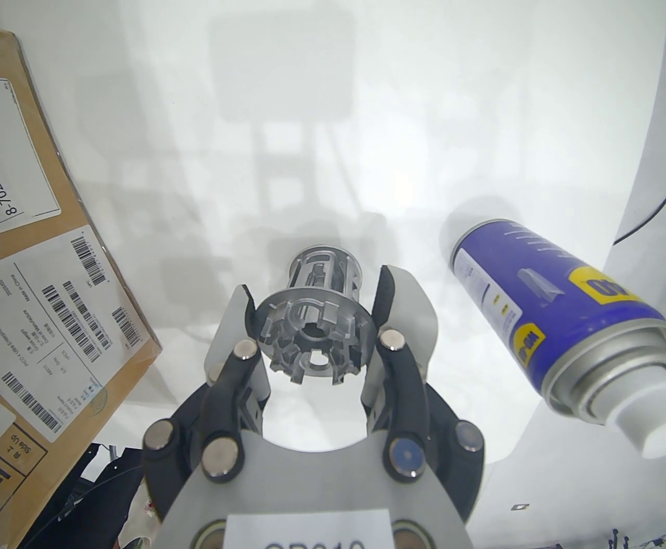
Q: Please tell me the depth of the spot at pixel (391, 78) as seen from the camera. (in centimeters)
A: 11.3cm
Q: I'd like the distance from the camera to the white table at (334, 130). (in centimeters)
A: 12.6cm
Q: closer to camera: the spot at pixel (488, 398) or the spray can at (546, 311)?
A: the spray can at (546, 311)
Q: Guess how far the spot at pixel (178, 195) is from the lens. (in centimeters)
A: 15.0cm
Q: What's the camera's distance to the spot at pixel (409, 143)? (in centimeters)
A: 12.7cm
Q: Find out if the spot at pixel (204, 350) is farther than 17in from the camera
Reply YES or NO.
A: NO
